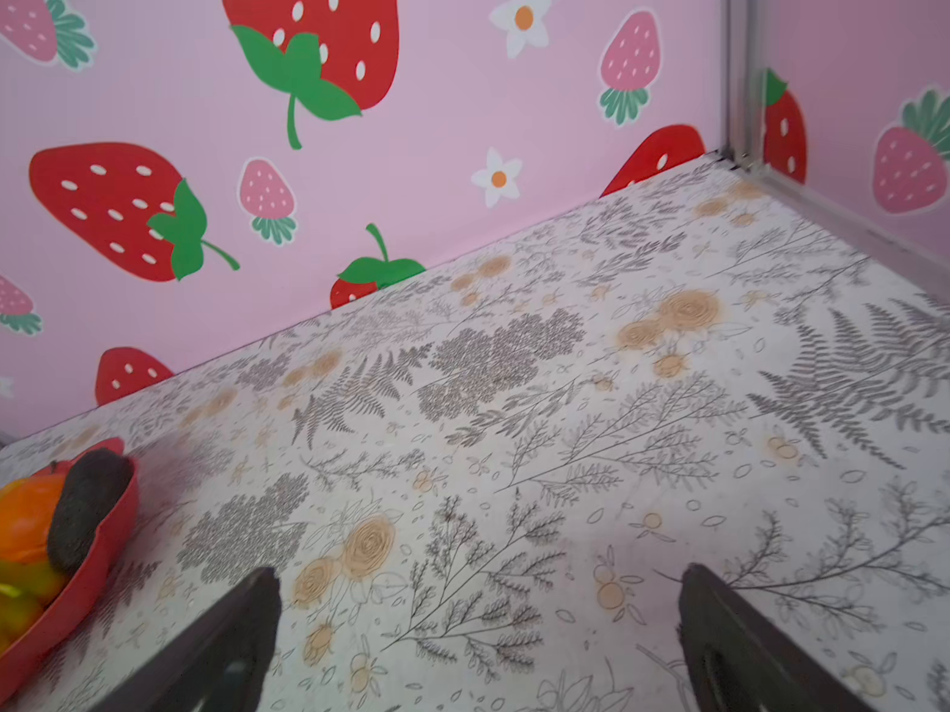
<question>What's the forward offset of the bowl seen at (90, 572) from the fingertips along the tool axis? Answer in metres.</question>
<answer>0.145 metres</answer>
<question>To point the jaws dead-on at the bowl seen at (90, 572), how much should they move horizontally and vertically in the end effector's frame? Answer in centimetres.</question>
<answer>left by 28.7 centimetres and down by 18.3 centimetres</answer>
